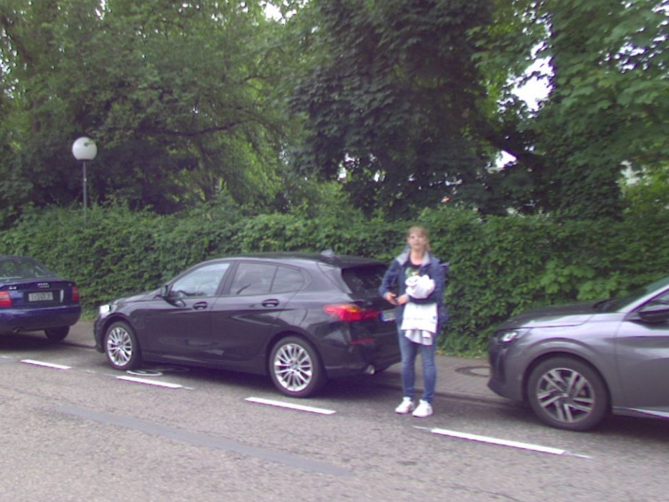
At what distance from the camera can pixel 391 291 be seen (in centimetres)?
662

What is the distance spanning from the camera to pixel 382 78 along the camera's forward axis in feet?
36.6

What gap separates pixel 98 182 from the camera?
17475 millimetres

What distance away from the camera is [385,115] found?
1024 cm

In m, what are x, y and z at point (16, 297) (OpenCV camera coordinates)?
(-4.63, 0.66, 9.68)

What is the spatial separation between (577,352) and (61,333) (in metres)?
7.96

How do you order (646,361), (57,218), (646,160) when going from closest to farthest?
(646,361) < (646,160) < (57,218)

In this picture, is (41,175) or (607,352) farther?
(41,175)

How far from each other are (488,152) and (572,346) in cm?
717

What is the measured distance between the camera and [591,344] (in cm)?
609

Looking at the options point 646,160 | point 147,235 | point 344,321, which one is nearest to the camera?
point 344,321

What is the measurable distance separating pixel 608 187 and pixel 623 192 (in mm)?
310

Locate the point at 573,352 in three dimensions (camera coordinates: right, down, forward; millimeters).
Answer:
(1986, 831, 6319)

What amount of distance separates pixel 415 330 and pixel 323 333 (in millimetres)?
984

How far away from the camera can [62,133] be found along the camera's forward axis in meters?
18.4

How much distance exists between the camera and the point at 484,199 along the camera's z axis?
10883mm

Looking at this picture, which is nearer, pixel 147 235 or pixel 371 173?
pixel 371 173

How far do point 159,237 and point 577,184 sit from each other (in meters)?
7.15

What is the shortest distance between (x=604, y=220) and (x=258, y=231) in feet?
17.1

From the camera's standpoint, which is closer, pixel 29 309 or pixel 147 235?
pixel 29 309

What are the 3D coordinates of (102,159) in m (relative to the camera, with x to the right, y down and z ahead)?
(-5.99, -2.32, 17.44)

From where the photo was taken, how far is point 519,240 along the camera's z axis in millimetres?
9274

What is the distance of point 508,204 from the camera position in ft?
37.0
